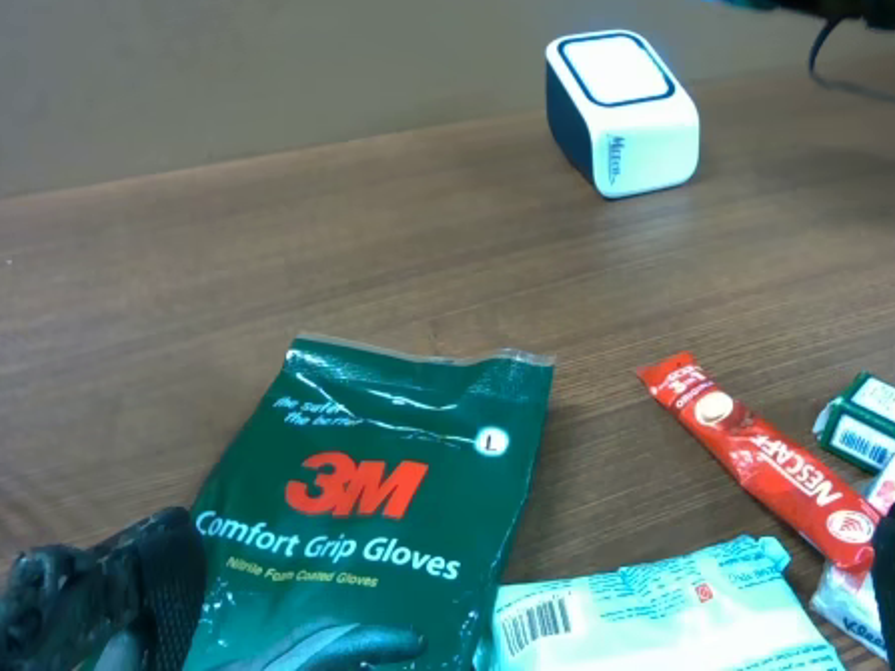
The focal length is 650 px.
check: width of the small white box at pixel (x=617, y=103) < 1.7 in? No
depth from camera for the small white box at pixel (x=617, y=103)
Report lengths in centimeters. 46.7 cm or so.
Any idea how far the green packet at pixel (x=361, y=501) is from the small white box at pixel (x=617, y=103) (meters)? It comes to 0.333 m.
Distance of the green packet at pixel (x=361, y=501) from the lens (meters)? Roughly 0.257 m from the viewpoint.
